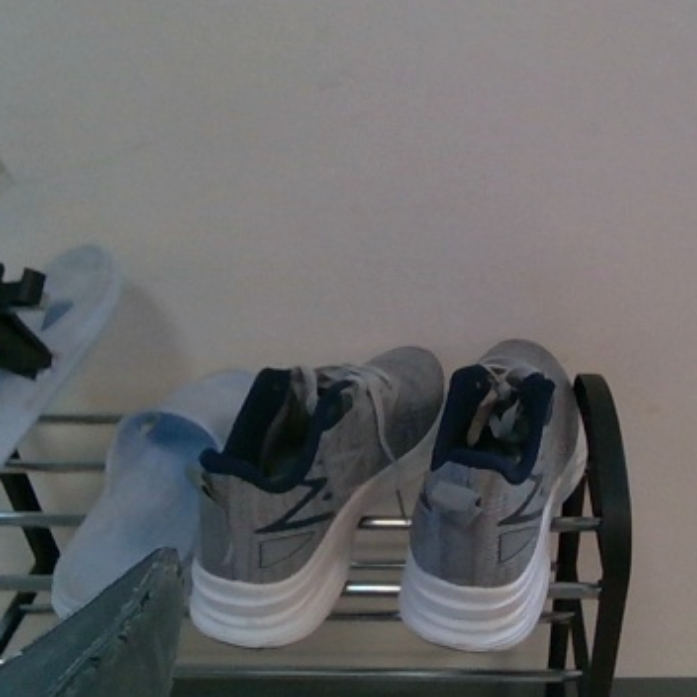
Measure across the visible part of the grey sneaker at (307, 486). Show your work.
Physical span ≈ 9.3 cm
Edges: (229, 432), (357, 520)
Span in pixels = √((357 − 229)² + (520 − 432)²) = 155 px
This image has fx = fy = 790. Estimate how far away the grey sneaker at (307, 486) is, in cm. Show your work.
Distance from the camera = focal length × physical span / span in pixels = 790 × 9.3 / 155 = 47.4 cm
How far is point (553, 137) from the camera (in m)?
0.539
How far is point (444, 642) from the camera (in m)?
0.416
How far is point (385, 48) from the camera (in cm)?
50.6
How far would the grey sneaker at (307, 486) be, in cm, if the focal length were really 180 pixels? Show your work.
Distance from the camera = focal length × physical span / span in pixels = 180 × 9.3 / 155 = 10.8 cm
